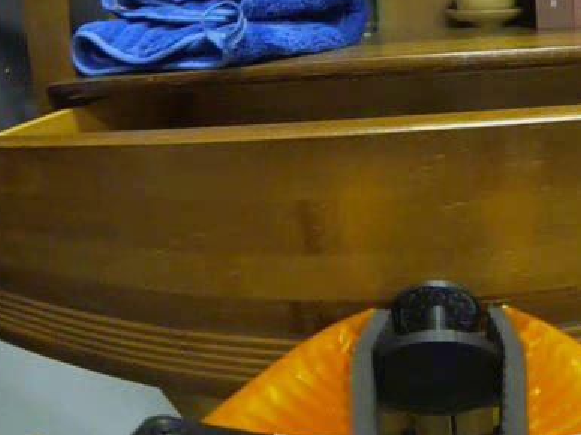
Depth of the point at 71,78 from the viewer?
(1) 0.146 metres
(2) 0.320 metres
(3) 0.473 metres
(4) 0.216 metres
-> (2) 0.320 metres
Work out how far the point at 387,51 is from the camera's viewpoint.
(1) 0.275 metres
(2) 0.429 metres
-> (1) 0.275 metres
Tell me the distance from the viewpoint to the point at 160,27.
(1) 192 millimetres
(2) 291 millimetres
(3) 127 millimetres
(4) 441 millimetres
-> (2) 291 millimetres
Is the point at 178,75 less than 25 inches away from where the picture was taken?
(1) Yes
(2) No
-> (1) Yes
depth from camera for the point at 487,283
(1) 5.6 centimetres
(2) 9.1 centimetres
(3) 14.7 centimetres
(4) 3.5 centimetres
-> (3) 14.7 centimetres
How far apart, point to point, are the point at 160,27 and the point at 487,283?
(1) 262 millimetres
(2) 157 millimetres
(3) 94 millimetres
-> (1) 262 millimetres
